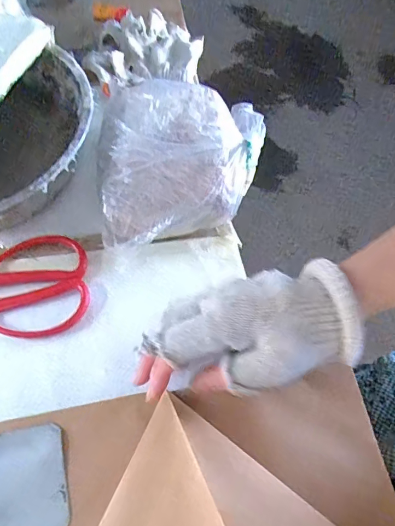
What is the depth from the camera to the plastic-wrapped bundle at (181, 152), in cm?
39.7
